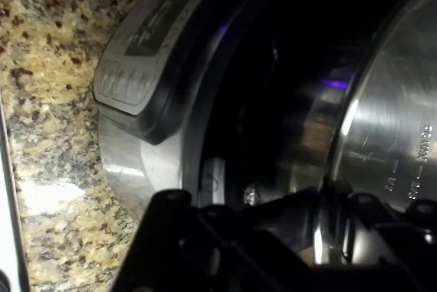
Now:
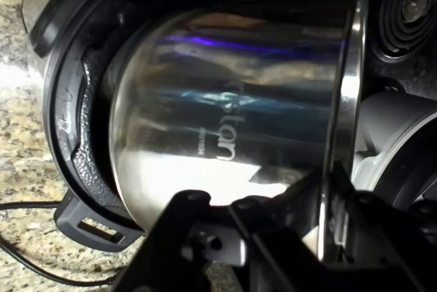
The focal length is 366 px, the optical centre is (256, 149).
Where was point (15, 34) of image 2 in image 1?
[75, 135]
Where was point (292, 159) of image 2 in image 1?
moved
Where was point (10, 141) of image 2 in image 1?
[86, 265]
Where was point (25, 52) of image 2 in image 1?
[88, 153]
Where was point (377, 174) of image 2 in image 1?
out of view
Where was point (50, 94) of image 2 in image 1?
[192, 183]
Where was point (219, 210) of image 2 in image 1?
moved
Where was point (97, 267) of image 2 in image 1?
out of view
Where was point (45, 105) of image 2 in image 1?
hidden
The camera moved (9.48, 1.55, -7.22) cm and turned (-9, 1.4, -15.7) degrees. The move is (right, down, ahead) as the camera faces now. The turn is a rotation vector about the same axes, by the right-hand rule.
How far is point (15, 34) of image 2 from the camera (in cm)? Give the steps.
Match in image 1: (75, 135)
Lens distortion: small
Corrected for the turn = (75, 135) rotated by (9, -1.4, 15.7) degrees = (77, 24)
Parallax in x = 77 - 15 = 62 px
Pixels from centre = 77 - 256 = -179 px
Depth = (focal length × move right - pixels from centre × move ahead) / parallax = (366 × 9.48 - (-179) × (-7.22)) / 62 = (3469.68 - 1292.38) / 62 = 2177.3 / 62 = 35.1 cm
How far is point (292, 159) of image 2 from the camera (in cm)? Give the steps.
Match in image 1: it moved, so can't triangulate
Depth ≈ 16.1 cm
